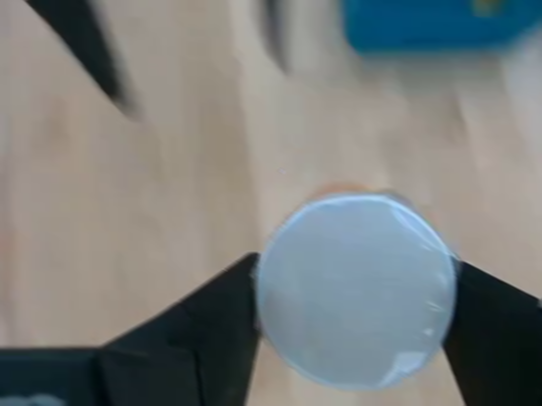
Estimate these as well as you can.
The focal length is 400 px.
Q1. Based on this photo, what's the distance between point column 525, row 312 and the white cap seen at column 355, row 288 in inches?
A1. Approx. 1.3 in.

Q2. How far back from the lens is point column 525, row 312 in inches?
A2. Approx. 2.6 in.

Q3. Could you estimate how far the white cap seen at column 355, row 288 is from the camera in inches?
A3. Approx. 3.4 in.

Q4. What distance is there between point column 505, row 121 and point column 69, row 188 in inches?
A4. Approx. 14.3 in.

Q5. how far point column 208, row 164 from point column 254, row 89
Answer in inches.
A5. Approx. 2.9 in.

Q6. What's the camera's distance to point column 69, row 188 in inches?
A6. Approx. 12.4 in.

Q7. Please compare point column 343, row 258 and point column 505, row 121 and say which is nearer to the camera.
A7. Point column 343, row 258.

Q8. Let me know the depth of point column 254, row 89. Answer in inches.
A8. Approx. 13.1 in.

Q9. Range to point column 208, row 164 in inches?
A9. Approx. 12.6 in.

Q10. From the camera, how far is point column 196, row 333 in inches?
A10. Approx. 2.5 in.

